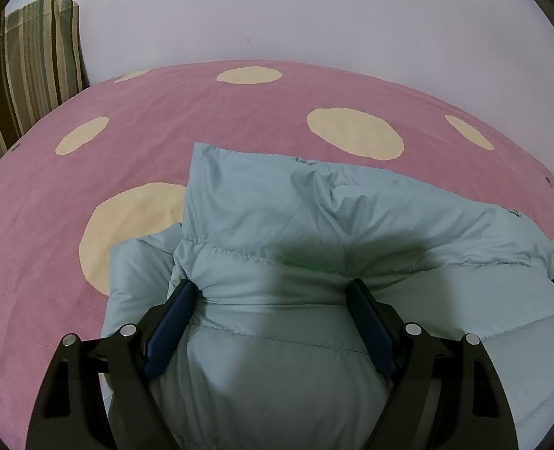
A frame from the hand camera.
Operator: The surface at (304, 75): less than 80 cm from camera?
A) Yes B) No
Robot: A
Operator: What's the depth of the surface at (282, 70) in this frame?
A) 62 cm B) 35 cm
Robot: B
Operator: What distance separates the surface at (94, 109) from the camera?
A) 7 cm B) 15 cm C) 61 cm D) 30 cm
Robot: D
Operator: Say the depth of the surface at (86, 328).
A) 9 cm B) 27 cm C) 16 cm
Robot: A
